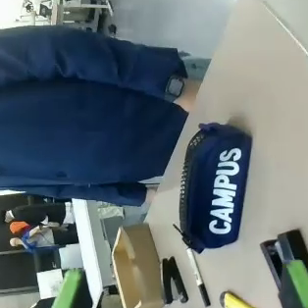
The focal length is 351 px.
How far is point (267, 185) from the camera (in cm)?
50.9
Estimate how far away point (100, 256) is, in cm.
219.6
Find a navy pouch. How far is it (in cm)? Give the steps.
Position in the image: (216, 188)
Opposite edges: (180, 183), (245, 192)
Size in pixels = √((245 - 180)² + (192 - 183)²) = 66 px
Physical size ≈ 10.5 cm
Depth = focal length · physical size / size in pixels = 351 · 10.5 / 66 = 55.8 cm
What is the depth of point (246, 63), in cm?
52.3
